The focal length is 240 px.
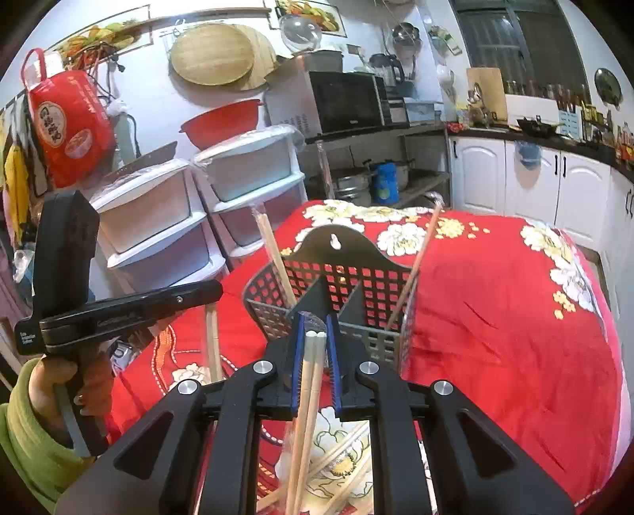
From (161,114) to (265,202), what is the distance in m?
0.602

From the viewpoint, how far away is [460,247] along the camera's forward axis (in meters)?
0.405

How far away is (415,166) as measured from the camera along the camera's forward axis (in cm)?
168.6

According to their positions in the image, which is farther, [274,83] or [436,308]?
[274,83]

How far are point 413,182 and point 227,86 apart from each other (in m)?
1.166

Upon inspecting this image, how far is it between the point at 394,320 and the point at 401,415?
0.564ft

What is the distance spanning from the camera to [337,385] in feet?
0.239

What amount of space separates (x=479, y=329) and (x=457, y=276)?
0.120 m

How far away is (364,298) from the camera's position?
265mm

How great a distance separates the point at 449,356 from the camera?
0.772 feet

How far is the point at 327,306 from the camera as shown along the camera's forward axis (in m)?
0.288

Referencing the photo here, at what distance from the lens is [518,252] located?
34.3 cm

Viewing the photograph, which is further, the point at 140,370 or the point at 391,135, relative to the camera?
the point at 391,135

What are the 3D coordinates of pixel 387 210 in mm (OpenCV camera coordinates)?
(193, -132, 616)

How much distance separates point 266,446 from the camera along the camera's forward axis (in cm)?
20.0

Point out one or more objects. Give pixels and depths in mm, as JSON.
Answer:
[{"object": "dark grey perforated utensil holder", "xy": [337, 289], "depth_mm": 283}]

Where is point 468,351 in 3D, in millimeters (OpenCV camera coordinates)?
(179, 107, 229)

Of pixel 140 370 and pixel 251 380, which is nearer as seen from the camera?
pixel 251 380
